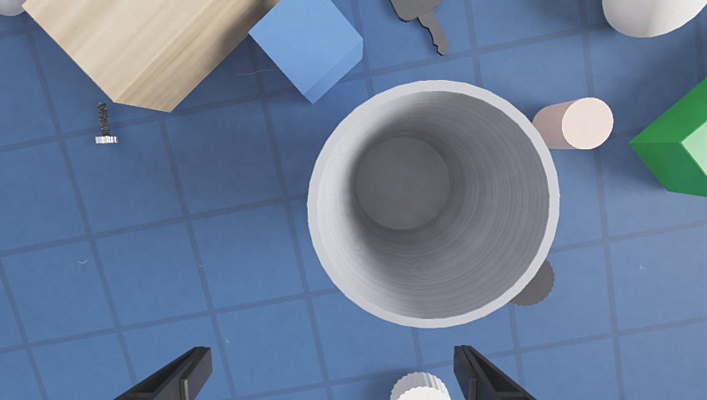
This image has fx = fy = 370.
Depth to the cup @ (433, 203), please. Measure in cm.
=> 19.0 cm
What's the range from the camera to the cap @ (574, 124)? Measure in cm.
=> 16.0 cm
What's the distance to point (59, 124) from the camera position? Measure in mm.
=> 191 mm
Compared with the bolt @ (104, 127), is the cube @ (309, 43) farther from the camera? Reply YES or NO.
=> NO
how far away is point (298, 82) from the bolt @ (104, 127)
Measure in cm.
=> 10.8 cm
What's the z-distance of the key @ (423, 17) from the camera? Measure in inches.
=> 7.0 in
